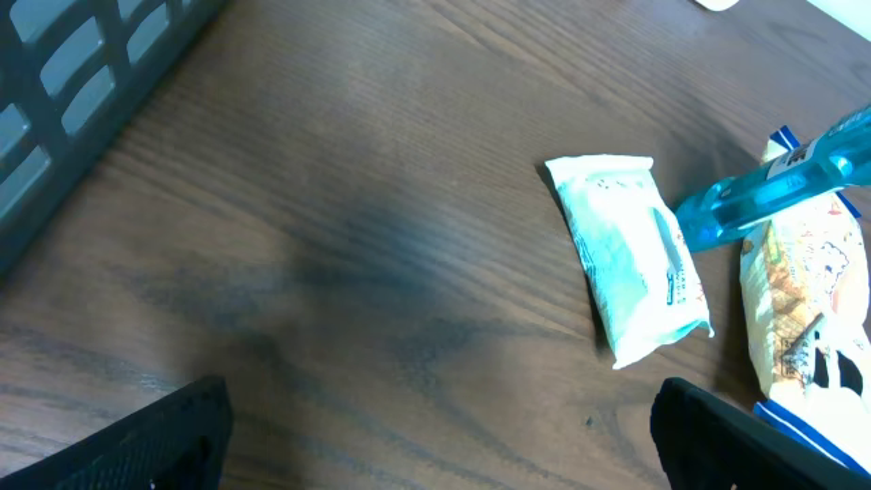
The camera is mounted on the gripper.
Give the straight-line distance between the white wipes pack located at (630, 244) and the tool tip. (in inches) About 7.1 inches
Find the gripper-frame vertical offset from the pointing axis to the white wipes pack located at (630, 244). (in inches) Down 1.2 inches
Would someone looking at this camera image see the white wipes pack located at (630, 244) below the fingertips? No
